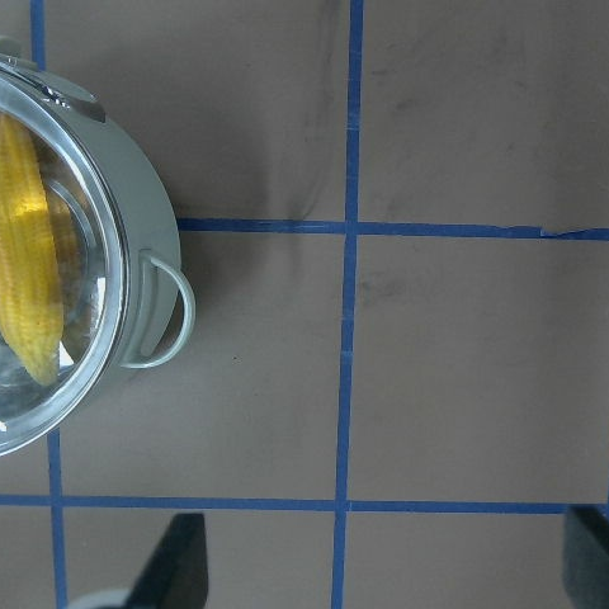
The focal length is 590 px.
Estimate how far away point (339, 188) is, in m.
0.464
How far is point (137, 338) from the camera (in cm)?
36.1
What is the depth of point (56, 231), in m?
0.400
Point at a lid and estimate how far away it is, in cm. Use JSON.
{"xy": [27, 267], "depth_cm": 38.0}
